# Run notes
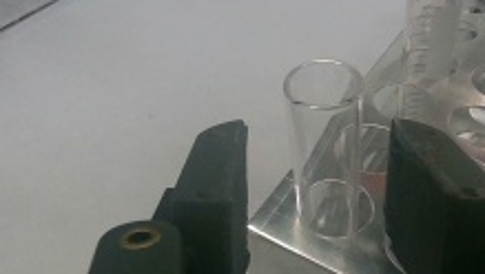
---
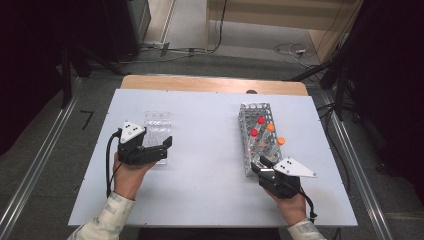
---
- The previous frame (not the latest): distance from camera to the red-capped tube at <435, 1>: 13.3 cm.
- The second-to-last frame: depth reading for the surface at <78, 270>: 19.4 cm.
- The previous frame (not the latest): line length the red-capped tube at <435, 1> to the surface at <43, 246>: 17.4 cm.
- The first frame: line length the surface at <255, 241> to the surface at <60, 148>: 15.9 cm.
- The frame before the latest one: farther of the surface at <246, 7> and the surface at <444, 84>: The surface at <246, 7>.
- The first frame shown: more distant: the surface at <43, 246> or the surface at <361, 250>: The surface at <43, 246>.
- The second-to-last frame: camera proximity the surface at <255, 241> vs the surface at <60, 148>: The surface at <255, 241>.
